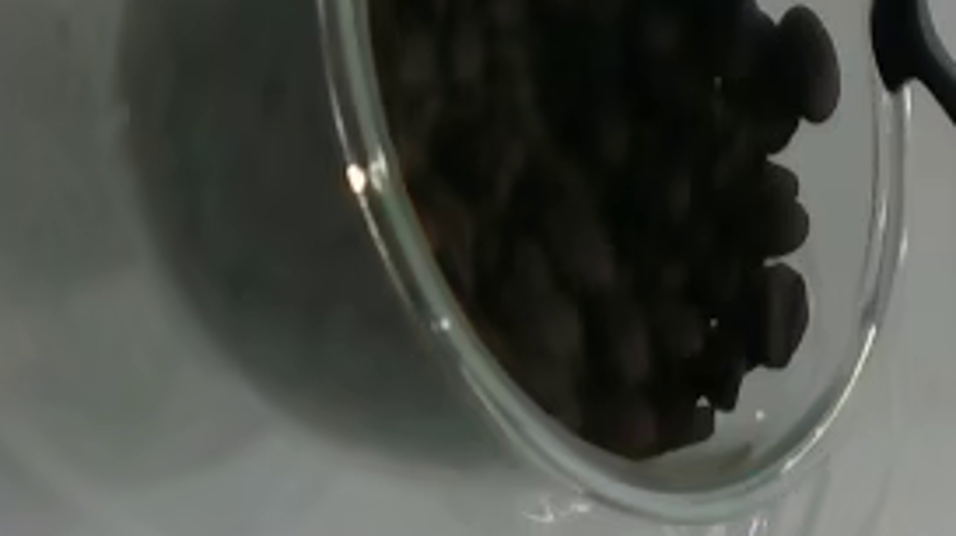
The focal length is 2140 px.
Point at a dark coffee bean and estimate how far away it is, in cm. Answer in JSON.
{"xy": [803, 47], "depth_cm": 23.0}
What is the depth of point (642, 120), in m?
0.215
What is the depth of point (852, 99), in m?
0.241
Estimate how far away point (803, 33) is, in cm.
23.1
